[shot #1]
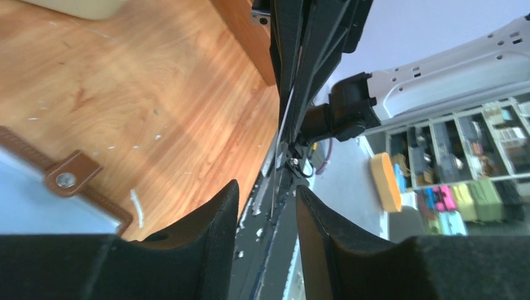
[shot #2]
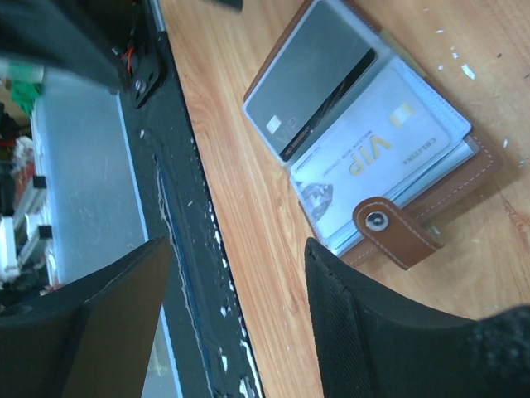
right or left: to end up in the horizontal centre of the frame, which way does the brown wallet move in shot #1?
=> right
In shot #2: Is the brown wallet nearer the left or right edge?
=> right
